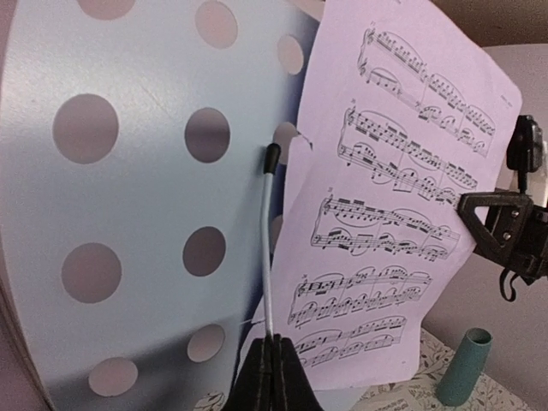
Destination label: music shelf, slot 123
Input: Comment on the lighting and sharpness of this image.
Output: The lighting is uneven and a bit dim with a purplish tint, and the picture is slightly soft.
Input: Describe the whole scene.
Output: A pale-blue panel with round holes, which looks like a music stand, fills the left side, with a tilted page of printed music beside it. A thin pale rod with a black tip rises from the black gripper fingers at the bottom. On the right are a black clamp-like fitting and a green cylindrical container on a patterned surface.
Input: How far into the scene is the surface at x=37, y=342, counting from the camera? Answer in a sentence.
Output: The depth is 6.2cm.
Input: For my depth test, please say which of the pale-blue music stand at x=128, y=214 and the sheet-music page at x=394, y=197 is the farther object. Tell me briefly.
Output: The sheet-music page.
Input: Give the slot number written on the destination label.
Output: Slot 123
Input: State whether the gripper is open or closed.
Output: Closed or nearly closed
